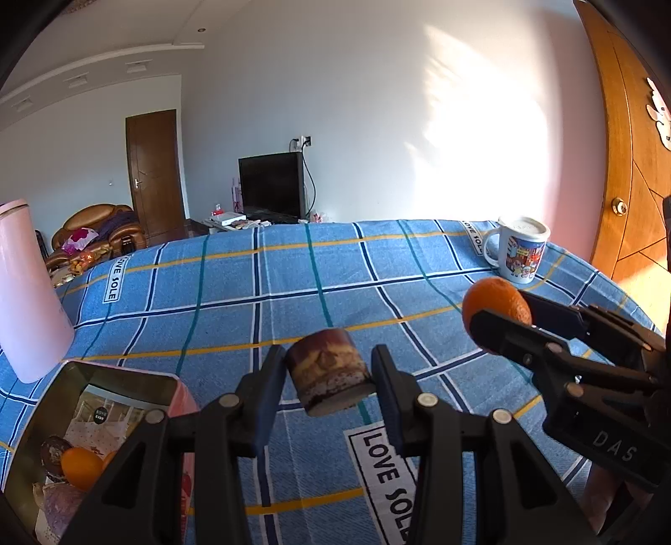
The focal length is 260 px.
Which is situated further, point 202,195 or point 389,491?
point 202,195

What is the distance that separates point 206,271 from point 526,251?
1.552ft

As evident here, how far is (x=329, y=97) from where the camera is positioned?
48.92 inches

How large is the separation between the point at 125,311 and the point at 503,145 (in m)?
1.274

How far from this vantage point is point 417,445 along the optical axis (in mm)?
63

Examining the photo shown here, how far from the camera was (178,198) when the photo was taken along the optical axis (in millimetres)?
3541

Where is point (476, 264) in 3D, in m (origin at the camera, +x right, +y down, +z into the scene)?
(0.253, -0.039, 0.386)

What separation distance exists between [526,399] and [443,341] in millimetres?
106

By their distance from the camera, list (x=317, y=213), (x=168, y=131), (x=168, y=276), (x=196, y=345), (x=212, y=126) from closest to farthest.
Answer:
(x=196, y=345) < (x=168, y=276) < (x=317, y=213) < (x=212, y=126) < (x=168, y=131)

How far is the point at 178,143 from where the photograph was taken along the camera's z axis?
3.152 m

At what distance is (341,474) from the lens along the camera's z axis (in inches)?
5.06

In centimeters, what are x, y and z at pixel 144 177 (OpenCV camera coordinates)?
(-284.6, -169.9, 295.9)

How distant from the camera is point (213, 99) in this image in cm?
213.3

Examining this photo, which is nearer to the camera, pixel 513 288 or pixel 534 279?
pixel 513 288

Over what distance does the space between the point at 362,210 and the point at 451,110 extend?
0.759 metres

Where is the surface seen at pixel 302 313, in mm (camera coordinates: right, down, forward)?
(-29, 30, 287)

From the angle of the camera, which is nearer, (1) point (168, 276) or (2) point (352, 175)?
(1) point (168, 276)

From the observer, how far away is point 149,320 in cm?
26.5

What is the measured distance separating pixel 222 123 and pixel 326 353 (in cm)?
294.3

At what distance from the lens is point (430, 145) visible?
0.993 meters

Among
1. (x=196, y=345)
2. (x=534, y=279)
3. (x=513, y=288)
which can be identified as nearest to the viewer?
(x=513, y=288)

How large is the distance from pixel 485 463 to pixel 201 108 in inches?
147.78

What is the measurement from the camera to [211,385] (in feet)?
0.629
